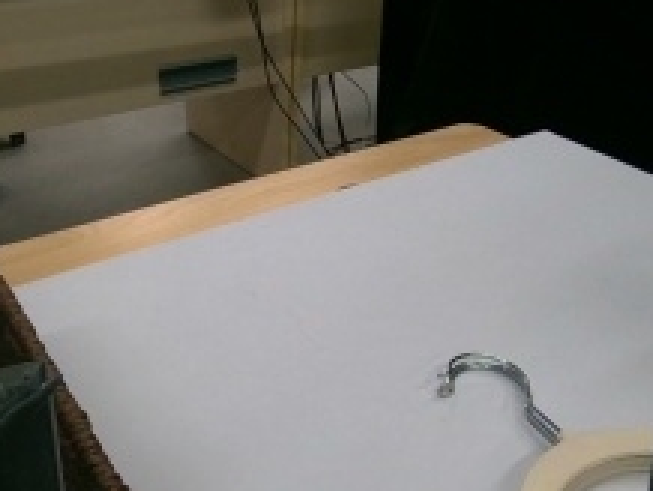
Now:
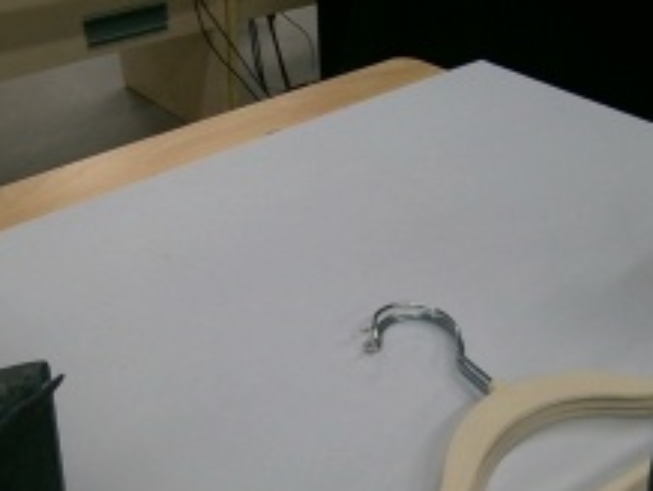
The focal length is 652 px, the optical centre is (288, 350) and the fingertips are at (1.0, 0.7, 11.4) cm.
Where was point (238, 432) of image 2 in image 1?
[321, 461]
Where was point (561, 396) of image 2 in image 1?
[627, 450]
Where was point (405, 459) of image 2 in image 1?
out of view
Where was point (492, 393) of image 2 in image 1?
[561, 443]
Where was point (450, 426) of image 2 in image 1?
[520, 470]
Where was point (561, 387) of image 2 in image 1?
[627, 442]
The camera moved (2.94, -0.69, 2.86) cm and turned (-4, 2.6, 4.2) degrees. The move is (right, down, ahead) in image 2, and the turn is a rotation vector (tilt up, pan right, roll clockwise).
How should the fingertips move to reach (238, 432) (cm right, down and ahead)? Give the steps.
Match in image 1: (321, 461)
Lens distortion: small
Corrected for the turn = (321, 461) rotated by (4, -2.6, -4.2) degrees = (298, 413)
Shift in x = 298 − 238 = 60 px
Pixels from centre = 298 − 288 = 10 px
Depth = (focal length × move right − pixels from centre × move ahead) / shift = (652 × 2.94 − 10 × 2.86) / 60 = (1916.88 − 28.6) / 60 = 1888.28 / 60 = 31.5 cm
Right of the camera = (x − centre x) × depth / focal length = (238 − 288) × 31.5 / 652 = -2.4 cm
Down from the camera = (y − centre y) × depth / focal length = (432 − 350) × 31.5 / 652 = 4.0 cm
From the fingertips = (right, down, depth) − fingertips = (-2.4, 4.0, 31.5) − (1.0, 0.7, 11.4) = (-3.4, 3.3, 20.1) cm
Between the fingers? no
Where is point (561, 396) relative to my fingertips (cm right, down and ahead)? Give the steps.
Match in image 1: (627, 450)
Lens distortion: small
Corrected for the turn = (627, 450) rotated by (4, -2.6, -4.2) degrees = (593, 379)
Shift in x = 593 − 561 = 32 px
Pixels from centre = 593 − 288 = 305 px
Depth = (focal length × move right − pixels from centre × move ahead) / shift = (652 × 2.94 − 305 × 2.86) / 32 = (1916.88 − 872.3) / 32 = 1044.58 / 32 = 32.6 cm
Right of the camera = (x − centre x) × depth / focal length = (561 − 288) × 32.6 / 652 = 13.7 cm
Down from the camera = (y − centre y) × depth / focal length = (396 − 350) × 32.6 / 652 = 2.3 cm
From the fingertips = (right, down, depth) − fingertips = (13.7, 2.3, 32.6) − (1.0, 0.7, 11.4) = (12.7, 1.6, 21.2) cm
Between the fingers? no
